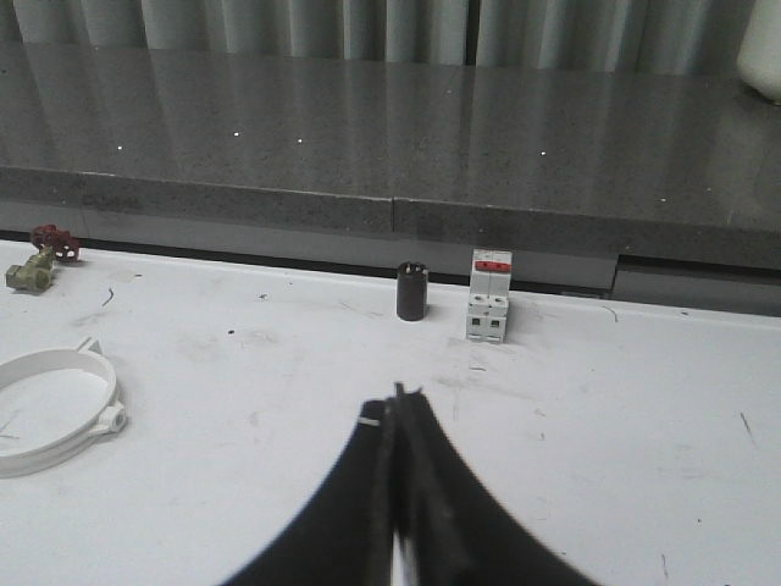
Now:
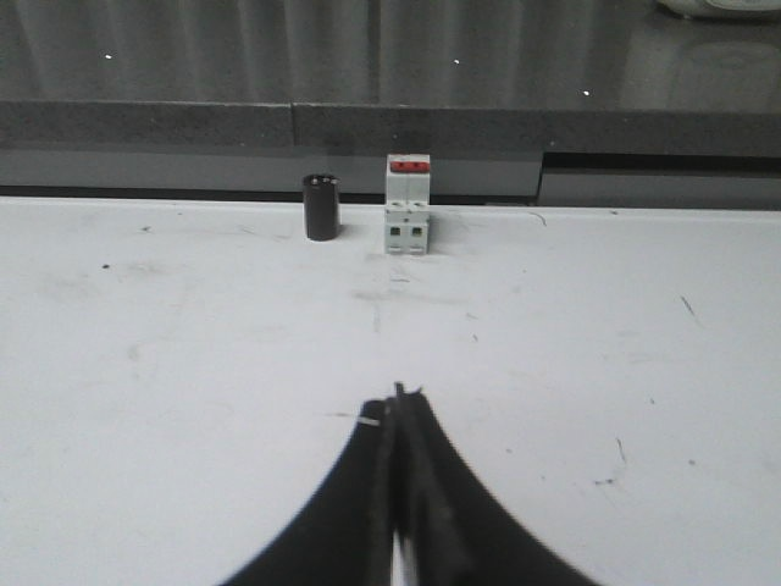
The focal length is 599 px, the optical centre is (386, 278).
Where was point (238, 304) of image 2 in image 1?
[338, 380]
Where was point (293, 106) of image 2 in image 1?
[393, 200]
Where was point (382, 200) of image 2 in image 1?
[466, 284]
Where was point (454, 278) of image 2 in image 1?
[527, 371]
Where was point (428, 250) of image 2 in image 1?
[505, 340]
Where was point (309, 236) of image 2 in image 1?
[400, 315]
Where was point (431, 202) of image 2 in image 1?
[512, 289]
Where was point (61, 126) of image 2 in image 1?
[199, 204]
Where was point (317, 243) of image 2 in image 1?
[407, 323]
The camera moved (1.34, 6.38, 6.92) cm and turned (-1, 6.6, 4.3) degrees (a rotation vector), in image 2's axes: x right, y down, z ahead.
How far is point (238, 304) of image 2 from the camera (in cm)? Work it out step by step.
Same point in image 1: (338, 380)
Lens distortion: small
Without the rotation = (338, 380) rotated by (1, -6.6, -4.3) degrees = (275, 377)
Disparity in y = 377 - 304 = 73 px
Pixels from centre = 377 - 278 = 99 px
Depth = (focal length * move down - pixels from centre * move ahead) / disparity = (599 * 6.38 - 99 * 6.92) / 73 = (3821.62 - 685.08) / 73 = 3136.54 / 73 = 43.0 cm
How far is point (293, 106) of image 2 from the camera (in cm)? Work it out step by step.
Same point in image 1: (393, 200)
Lens distortion: small
Without the rotation = (393, 200) rotated by (1, -6.6, -4.3) degrees = (317, 191)
Disparity in y = 191 - 106 = 85 px
Pixels from centre = 191 - 278 = -87 px
Depth = (focal length * move down - pixels from centre * move ahead) / disparity = (599 * 6.38 - (-87) * 6.92) / 85 = (3821.62 - (-602.04)) / 85 = 4423.66 / 85 = 52.0 cm
